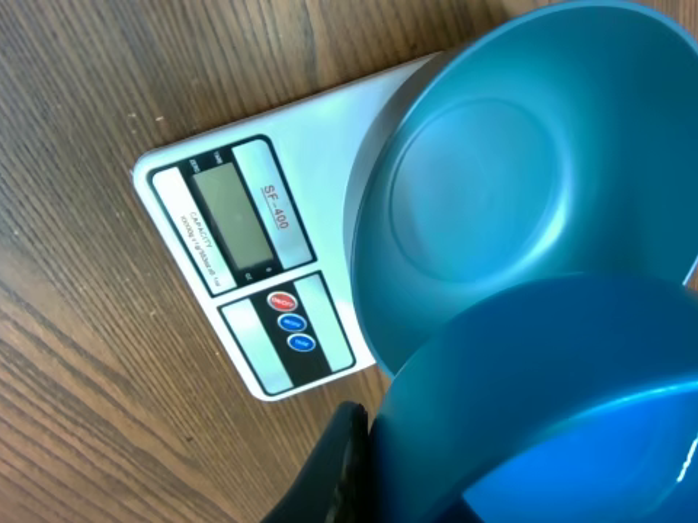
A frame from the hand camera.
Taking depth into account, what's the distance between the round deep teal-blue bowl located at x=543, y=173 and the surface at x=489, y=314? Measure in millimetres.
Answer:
My estimate is 177 millimetres.
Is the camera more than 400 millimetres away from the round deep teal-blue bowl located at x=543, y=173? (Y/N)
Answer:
N
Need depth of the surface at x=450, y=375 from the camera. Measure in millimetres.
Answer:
About 74 millimetres.
